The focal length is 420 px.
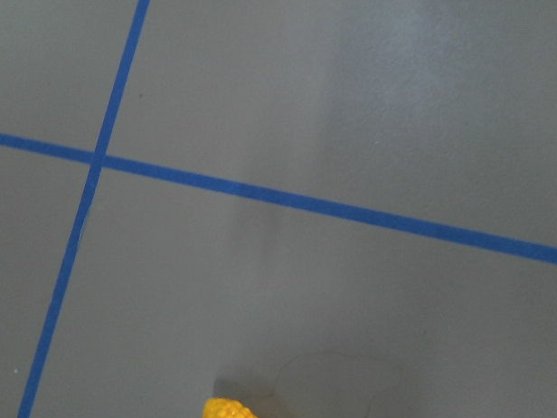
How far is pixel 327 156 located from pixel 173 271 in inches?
5.45

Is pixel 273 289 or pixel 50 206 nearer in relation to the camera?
pixel 273 289

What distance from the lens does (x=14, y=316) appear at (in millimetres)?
318

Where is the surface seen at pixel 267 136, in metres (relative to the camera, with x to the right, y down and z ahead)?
(-0.008, -0.053, 0.302)

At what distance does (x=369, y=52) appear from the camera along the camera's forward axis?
0.297m

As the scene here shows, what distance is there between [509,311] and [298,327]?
133 millimetres

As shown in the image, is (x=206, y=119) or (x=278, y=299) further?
(x=206, y=119)

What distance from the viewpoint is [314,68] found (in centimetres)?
30.3

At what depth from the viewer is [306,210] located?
11.42 inches

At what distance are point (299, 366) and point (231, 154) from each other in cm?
15.5

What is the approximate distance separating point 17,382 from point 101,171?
0.171 metres

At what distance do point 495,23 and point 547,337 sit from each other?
0.681 ft

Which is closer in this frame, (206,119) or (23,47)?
(206,119)

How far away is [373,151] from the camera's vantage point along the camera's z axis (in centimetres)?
28.8

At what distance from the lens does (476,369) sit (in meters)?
0.259

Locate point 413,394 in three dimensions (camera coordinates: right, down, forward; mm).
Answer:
(85, 117, 263)

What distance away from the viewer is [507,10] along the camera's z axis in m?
0.285

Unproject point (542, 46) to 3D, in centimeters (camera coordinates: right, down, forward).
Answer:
(17.6, -10.8, 27.8)

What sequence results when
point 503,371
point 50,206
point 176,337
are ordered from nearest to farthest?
1. point 503,371
2. point 176,337
3. point 50,206

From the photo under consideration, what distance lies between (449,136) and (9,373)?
0.364m

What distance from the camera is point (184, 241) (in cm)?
30.3

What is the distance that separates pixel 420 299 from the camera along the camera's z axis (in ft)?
0.887

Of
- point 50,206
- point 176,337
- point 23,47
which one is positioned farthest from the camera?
point 23,47
